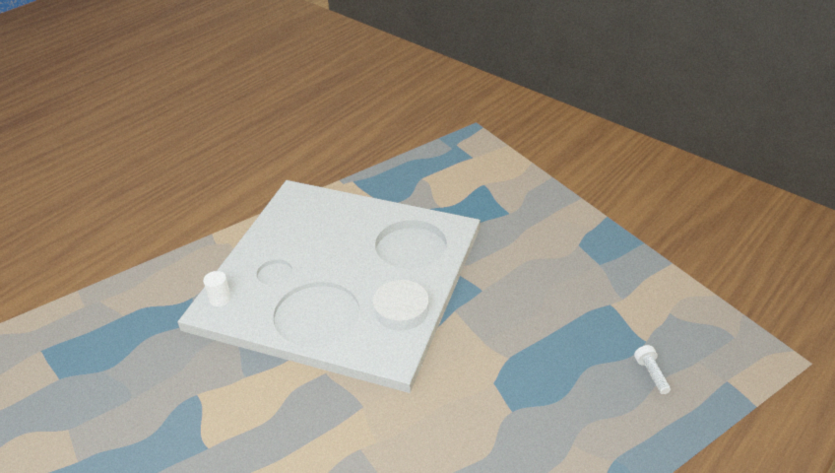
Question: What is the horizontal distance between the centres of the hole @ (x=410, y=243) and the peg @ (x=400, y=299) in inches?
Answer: 2

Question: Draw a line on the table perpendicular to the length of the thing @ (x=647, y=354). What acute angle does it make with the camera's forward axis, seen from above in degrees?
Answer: 78

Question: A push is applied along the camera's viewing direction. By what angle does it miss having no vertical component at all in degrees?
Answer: 42

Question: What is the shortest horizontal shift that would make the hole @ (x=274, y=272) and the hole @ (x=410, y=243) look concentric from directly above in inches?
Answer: 3

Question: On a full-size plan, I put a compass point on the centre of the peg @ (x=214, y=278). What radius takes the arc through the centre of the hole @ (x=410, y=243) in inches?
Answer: 5

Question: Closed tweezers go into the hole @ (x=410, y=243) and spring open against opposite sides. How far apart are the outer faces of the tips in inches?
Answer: 2

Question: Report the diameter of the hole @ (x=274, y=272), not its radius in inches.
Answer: 1

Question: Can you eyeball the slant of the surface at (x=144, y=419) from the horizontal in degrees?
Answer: 0

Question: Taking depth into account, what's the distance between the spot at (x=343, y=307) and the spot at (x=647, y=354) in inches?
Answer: 7

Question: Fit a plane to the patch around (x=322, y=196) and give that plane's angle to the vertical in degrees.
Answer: 90

